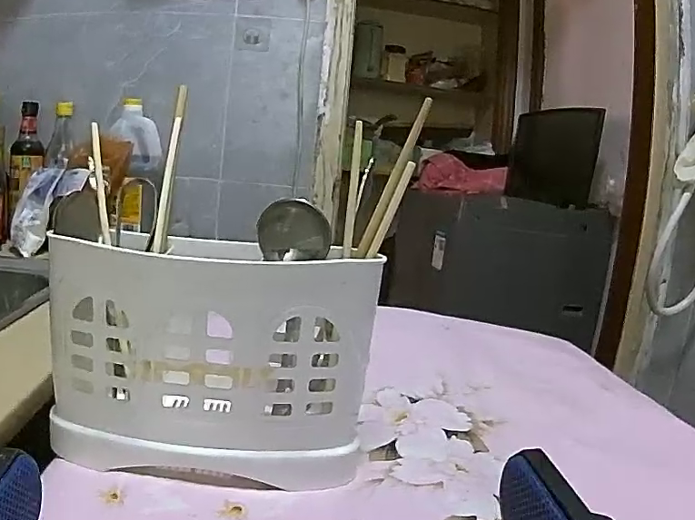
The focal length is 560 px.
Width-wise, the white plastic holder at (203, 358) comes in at 175 mm.
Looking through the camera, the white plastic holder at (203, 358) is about 281 mm away.
